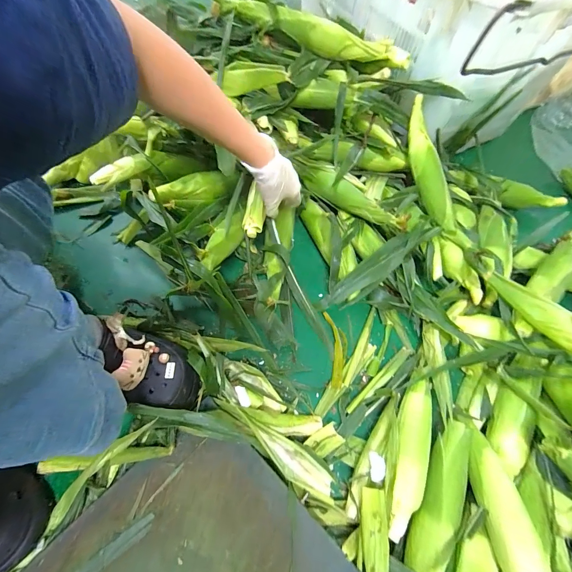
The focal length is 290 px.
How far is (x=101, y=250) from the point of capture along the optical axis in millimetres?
592

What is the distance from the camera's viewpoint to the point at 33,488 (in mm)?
391

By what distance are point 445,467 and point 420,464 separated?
0.117 ft

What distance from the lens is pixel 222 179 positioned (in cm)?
57.8

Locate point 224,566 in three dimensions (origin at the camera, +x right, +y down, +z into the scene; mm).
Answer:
(-78, 358, 367)

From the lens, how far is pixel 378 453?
1.399 ft

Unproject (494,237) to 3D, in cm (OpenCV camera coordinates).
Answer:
(44.4, -10.3, 61.3)

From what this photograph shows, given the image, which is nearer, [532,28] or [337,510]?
[337,510]

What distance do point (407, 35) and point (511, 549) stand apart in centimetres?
88.9

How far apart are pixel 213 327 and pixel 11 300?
14.56 inches

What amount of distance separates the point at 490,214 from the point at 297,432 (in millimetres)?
590

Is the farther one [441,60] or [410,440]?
[441,60]

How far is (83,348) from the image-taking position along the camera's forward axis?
31.4 centimetres

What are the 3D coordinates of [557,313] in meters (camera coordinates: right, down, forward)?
(0.447, 0.045, 0.474)

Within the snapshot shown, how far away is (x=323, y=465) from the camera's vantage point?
0.425 meters

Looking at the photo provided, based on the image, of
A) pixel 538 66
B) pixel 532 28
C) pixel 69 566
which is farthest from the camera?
pixel 538 66

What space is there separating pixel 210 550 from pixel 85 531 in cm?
16.4

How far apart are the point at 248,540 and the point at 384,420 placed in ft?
0.842

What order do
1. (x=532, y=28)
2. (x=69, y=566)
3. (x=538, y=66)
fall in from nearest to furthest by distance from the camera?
(x=69, y=566)
(x=532, y=28)
(x=538, y=66)

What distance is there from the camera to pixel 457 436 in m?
0.439

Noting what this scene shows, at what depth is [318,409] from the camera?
0.479 metres

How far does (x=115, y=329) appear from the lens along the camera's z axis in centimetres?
41.7
